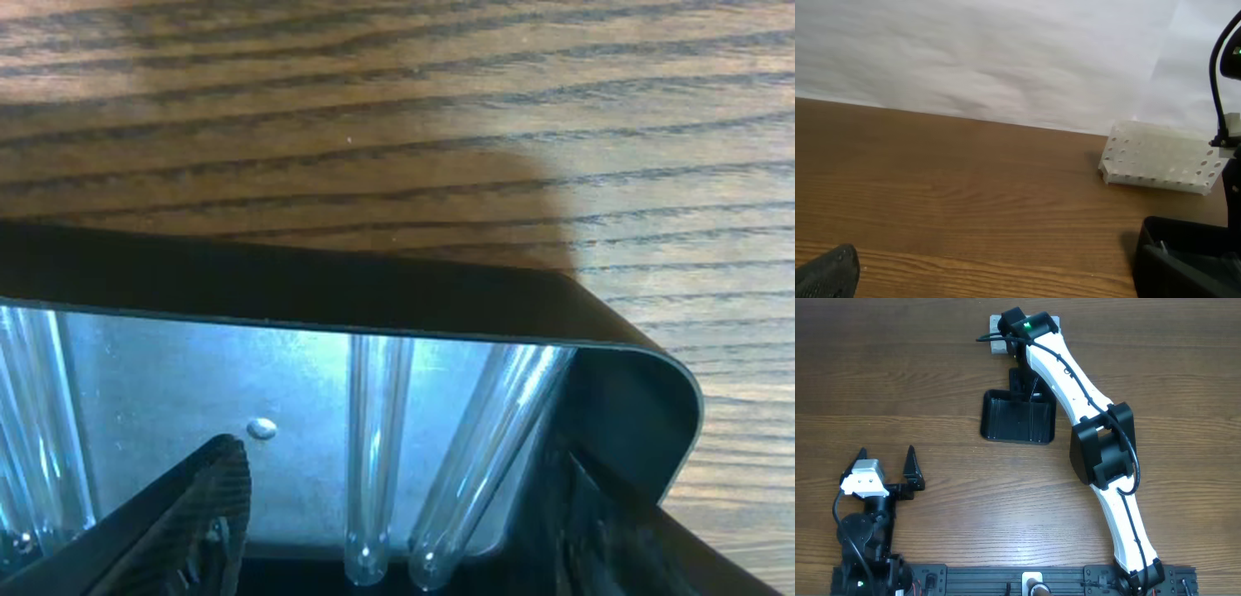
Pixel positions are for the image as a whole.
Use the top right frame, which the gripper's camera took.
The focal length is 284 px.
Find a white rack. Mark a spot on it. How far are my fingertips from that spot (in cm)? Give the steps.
Where the fingertips would meet: at (994, 263), depth ≈ 9.6 cm
White rack: at (1161, 157), depth ≈ 45.2 cm
Forward = object depth − fingertip depth = 45.2 − 9.6 = 35.6 cm
Right of the fingertips ≈ 27.0 cm
Down from the fingertips ≈ -3.7 cm
Distance = √(forward² + right² + down²) = √(35.6² + 27.0² + (-3.7)²) = 44.8 cm
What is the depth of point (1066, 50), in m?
0.557
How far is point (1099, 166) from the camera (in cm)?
48.7
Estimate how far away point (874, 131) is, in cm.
54.0
